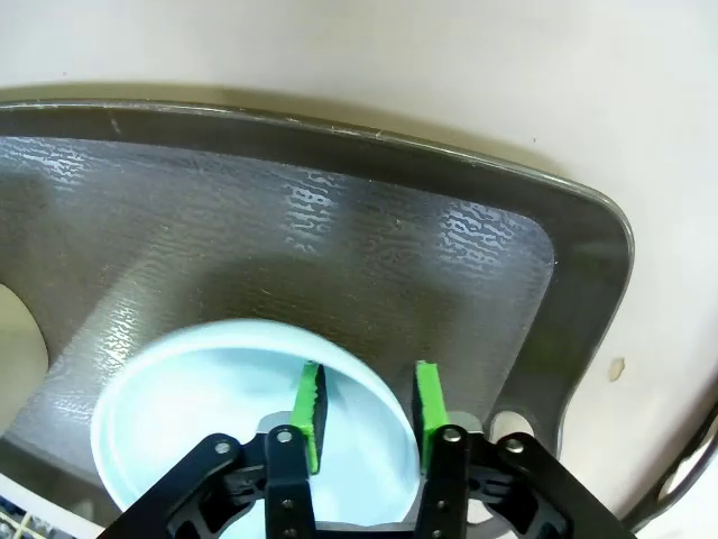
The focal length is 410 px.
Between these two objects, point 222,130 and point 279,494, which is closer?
point 279,494

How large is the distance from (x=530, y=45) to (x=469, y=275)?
0.087 metres

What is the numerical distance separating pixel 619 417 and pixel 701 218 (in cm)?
11.6

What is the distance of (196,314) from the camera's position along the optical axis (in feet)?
0.526

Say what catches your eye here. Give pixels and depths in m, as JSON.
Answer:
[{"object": "bowl", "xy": [192, 405], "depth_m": 0.155}]

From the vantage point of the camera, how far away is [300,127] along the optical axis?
0.346 feet

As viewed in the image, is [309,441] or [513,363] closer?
[309,441]

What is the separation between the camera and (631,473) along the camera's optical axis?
0.687 ft

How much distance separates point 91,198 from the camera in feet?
0.460

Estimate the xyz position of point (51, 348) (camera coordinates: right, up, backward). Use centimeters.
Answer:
(-17.0, -3.9, -17.6)

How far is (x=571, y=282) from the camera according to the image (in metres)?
0.139

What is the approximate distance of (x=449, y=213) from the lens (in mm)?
139

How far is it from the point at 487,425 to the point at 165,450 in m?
0.147

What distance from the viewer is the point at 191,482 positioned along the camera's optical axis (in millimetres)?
83

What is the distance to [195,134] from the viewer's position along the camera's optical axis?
119mm

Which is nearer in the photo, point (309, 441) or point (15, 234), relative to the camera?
point (309, 441)

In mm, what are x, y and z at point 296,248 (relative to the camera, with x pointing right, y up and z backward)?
(-23, 10, -147)

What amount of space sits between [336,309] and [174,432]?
89 mm
